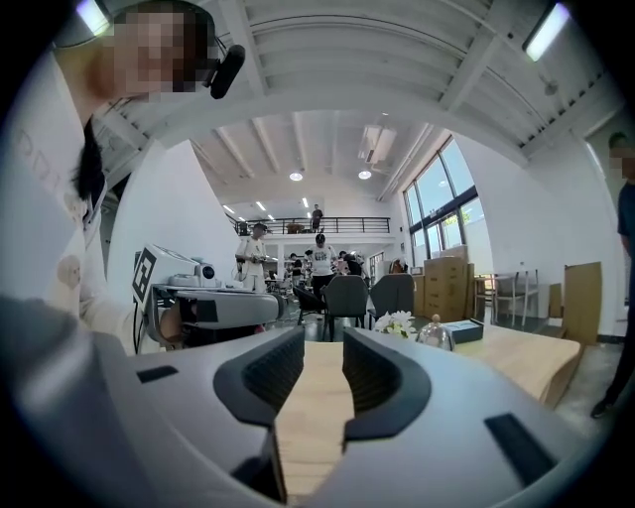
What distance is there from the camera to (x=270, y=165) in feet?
17.565

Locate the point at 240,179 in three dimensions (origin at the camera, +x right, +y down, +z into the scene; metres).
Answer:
(-3.518, -3.257, 5.784)

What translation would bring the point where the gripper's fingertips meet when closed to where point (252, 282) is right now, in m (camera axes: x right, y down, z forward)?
(-1.117, 0.437, 2.232)

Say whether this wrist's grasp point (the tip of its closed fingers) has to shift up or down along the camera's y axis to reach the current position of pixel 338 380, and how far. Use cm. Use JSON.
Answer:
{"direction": "down", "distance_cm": 39.8}

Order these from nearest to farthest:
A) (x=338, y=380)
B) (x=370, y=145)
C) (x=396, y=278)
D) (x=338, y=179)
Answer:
1. (x=338, y=380)
2. (x=396, y=278)
3. (x=370, y=145)
4. (x=338, y=179)

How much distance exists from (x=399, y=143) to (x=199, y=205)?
5.946 m

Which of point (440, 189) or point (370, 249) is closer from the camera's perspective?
point (440, 189)

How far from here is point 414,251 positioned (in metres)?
4.986

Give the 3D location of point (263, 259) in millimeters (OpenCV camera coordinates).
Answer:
(-958, 113, 2433)

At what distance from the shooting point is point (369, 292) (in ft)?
4.334

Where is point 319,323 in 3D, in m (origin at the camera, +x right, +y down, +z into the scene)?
(-0.006, 1.210, 2.406)

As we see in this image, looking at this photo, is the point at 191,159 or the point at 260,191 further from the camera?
the point at 260,191

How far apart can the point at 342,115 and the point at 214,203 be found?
14.198ft

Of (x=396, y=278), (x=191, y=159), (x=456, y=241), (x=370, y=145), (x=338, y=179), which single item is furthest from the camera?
(x=338, y=179)

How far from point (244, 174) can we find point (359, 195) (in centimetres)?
502.8

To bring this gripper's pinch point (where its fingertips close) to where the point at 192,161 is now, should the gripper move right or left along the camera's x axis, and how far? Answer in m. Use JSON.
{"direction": "left", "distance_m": 2.598}

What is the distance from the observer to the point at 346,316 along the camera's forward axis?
1436mm

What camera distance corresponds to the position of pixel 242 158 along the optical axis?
15.413 feet

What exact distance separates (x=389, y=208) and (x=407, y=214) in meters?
1.184

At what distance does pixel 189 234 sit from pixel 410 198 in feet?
21.952

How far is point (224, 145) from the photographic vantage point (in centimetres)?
400.4

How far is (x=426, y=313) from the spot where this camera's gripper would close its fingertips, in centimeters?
307.8

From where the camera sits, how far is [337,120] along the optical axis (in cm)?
363.1

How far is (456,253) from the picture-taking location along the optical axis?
2103mm

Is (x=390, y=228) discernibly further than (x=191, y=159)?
Yes

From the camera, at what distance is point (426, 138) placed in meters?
3.109

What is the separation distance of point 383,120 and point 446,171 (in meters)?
2.346
